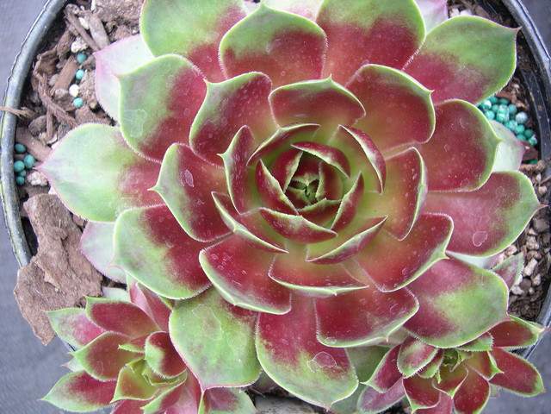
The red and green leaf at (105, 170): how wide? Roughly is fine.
22 millimeters
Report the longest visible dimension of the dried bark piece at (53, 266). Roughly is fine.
42 millimeters
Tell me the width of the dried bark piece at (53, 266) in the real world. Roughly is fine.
22 millimeters
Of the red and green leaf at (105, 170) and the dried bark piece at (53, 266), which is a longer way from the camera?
the dried bark piece
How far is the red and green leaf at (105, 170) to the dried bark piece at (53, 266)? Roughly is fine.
48 millimeters
